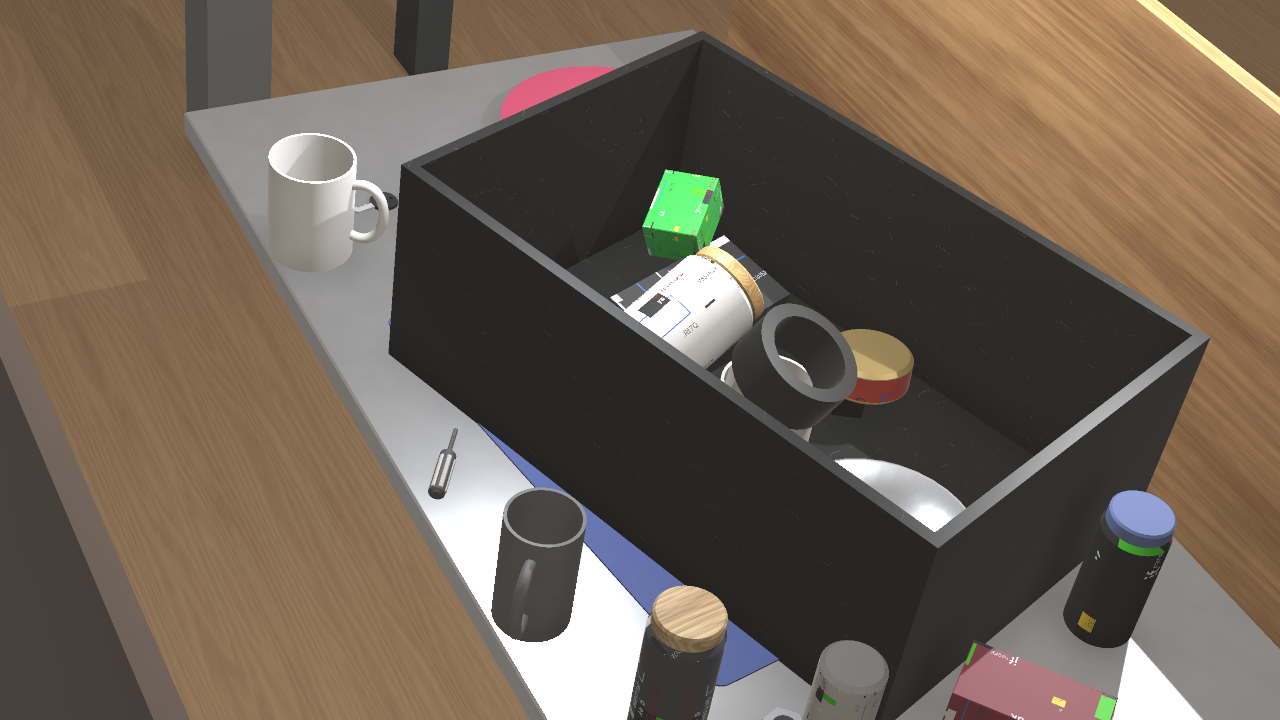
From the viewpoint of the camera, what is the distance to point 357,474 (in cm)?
284.1

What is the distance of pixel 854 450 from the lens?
6.066 ft

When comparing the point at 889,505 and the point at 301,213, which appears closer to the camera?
the point at 889,505

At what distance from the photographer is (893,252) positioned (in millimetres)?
1898

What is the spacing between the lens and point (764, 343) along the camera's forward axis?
170.5cm

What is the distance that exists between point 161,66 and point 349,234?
5.806 ft

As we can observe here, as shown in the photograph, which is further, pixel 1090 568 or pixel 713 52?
pixel 713 52

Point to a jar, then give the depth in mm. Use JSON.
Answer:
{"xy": [679, 656], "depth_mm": 1456}

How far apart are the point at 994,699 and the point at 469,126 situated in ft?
3.122

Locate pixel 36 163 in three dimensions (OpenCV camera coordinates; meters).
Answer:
(-1.016, -0.331, 3.301)

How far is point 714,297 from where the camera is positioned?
5.612 ft

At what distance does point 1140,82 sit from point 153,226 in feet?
6.176

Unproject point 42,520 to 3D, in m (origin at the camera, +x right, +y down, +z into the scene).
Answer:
(-0.427, 0.115, 1.401)

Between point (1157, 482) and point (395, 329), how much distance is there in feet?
2.476

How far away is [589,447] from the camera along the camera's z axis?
1.704 m

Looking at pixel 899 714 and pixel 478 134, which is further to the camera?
pixel 478 134

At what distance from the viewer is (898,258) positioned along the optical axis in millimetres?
1897

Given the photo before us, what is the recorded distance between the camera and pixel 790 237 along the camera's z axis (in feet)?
6.523
